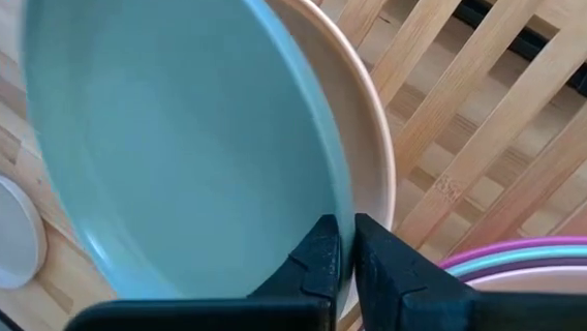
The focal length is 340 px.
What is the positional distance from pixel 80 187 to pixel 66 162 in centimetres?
1.3

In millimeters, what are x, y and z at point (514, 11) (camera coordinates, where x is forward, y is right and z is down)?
(132, 90, -63)

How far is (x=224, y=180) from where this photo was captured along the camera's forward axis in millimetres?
134

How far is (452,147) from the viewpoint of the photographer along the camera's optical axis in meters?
0.30

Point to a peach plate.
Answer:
(377,162)

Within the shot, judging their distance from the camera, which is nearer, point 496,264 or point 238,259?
point 496,264

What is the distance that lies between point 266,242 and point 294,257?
5.8cm

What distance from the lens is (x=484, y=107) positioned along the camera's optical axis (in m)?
0.29

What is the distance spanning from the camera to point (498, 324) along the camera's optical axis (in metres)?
0.03

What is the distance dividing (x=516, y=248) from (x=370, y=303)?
0.231 ft

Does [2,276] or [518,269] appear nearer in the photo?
[518,269]

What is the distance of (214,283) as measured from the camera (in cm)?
15.3

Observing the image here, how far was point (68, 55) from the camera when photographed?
151 mm

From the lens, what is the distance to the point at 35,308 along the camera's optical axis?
564 mm

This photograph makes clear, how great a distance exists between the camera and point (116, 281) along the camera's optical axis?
170mm

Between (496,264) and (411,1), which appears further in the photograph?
(411,1)

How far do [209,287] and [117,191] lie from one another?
66 millimetres

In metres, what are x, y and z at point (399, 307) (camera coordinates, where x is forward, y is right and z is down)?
(0.059, 0.019, 0.026)

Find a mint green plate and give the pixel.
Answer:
[183, 141]
